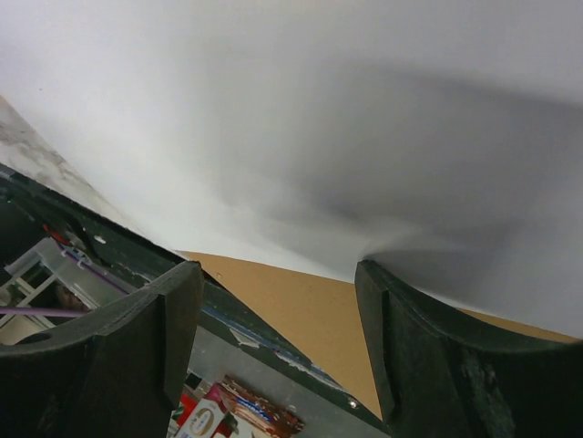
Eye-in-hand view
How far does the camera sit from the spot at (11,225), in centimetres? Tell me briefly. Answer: Roughly 39.6 cm from the viewpoint.
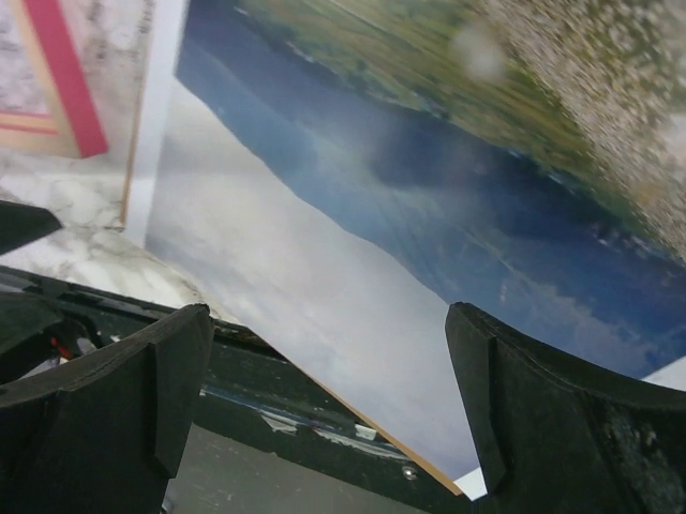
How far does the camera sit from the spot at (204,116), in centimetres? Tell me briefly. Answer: Roughly 21.7 cm from the viewpoint.
